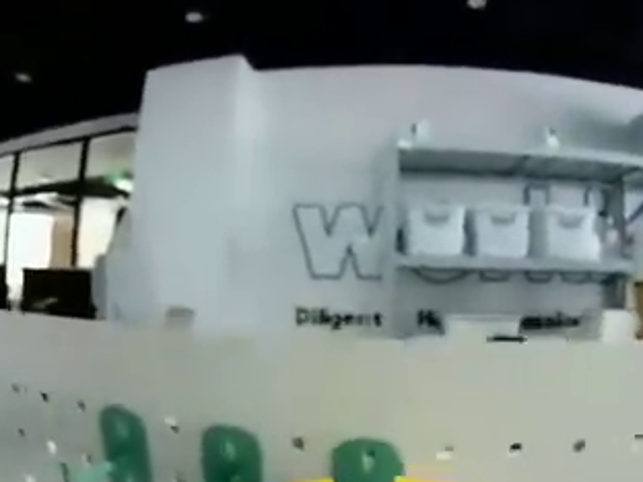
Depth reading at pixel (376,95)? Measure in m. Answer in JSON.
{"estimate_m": 2.74}
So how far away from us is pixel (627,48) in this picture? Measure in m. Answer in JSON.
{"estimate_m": 2.13}
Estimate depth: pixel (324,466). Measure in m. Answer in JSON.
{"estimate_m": 0.14}
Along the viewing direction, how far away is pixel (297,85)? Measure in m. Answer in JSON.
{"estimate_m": 2.86}
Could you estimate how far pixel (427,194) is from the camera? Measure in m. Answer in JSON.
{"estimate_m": 2.54}
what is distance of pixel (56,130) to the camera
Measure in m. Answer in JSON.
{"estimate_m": 3.70}
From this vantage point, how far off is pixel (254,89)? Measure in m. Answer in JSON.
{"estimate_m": 2.86}
